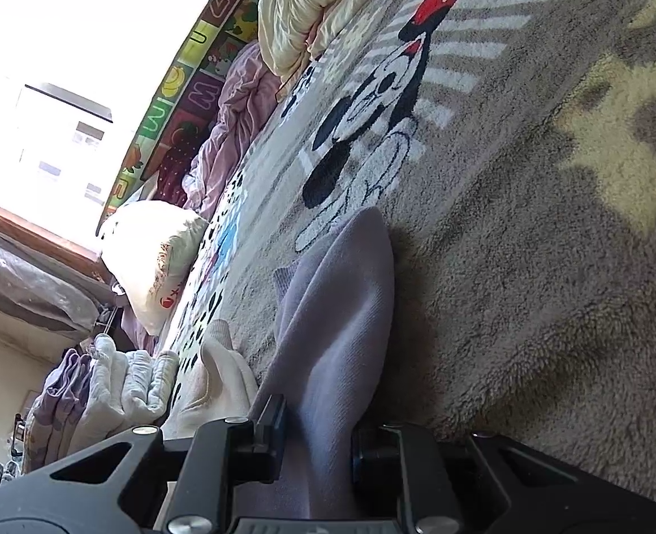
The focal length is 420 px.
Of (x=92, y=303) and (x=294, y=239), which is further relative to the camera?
(x=92, y=303)

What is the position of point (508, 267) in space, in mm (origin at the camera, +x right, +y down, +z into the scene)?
(55, -1, 121)

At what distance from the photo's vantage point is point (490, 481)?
6.5cm

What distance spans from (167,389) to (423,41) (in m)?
0.491

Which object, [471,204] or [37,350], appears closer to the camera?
[471,204]

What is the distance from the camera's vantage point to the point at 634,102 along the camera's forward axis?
3.80 inches

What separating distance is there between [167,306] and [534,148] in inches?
44.58

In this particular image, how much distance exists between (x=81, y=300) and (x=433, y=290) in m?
2.055

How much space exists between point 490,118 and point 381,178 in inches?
3.45

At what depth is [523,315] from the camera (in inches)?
4.22

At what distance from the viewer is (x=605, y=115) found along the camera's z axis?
0.106 metres

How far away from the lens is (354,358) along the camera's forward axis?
0.128 metres

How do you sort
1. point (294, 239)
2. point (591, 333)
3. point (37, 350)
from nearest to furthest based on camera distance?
1. point (591, 333)
2. point (294, 239)
3. point (37, 350)

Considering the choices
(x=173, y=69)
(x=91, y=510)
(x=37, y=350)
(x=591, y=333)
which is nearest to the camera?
(x=91, y=510)

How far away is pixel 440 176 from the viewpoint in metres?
0.184

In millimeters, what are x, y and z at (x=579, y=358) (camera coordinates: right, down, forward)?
(59, 20, 85)

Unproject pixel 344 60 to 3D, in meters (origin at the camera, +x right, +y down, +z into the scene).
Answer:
(0.023, -0.280, 0.527)

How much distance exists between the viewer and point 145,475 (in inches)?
2.74

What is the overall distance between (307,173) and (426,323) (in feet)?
0.920

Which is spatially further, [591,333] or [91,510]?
[591,333]

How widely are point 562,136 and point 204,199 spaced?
1.232m

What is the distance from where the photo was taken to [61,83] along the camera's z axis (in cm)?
147.9

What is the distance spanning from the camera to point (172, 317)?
1.024m
